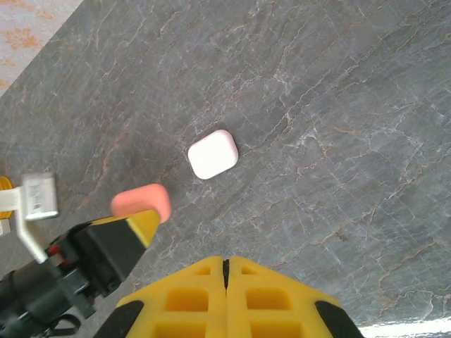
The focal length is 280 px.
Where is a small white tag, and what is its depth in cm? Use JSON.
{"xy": [41, 204], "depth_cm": 23.5}
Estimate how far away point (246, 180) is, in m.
0.308
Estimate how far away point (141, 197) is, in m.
0.290
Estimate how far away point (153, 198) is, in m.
0.292
